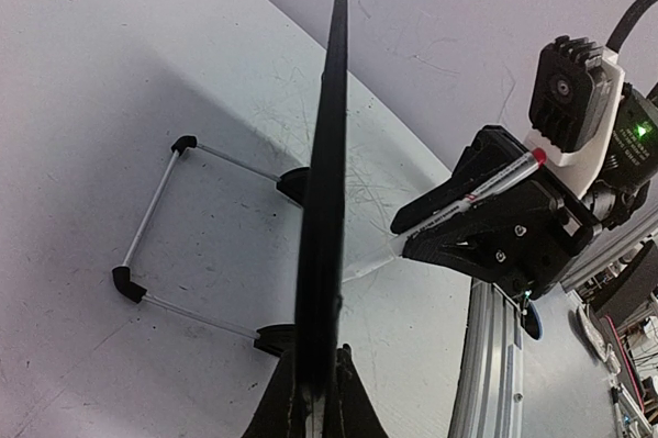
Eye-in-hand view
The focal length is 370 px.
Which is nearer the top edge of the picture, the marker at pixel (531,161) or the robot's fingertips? The marker at pixel (531,161)
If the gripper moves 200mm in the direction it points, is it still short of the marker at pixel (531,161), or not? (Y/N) N
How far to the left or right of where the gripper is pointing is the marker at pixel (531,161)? Right by 114mm
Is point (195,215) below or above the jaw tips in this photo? Above
